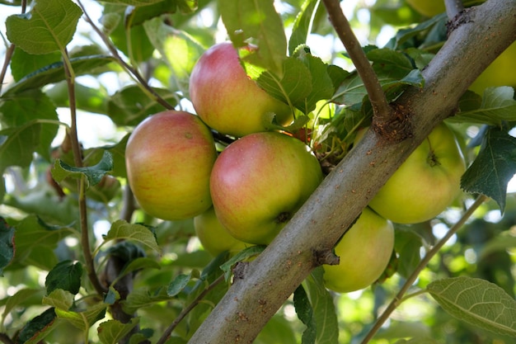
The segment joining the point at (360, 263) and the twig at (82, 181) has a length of 21 cm.
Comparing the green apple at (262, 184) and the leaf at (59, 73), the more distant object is the leaf.
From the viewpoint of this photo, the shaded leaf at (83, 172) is 59 cm away.
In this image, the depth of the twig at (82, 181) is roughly 63 cm.
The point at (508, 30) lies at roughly 60 cm from the camera.
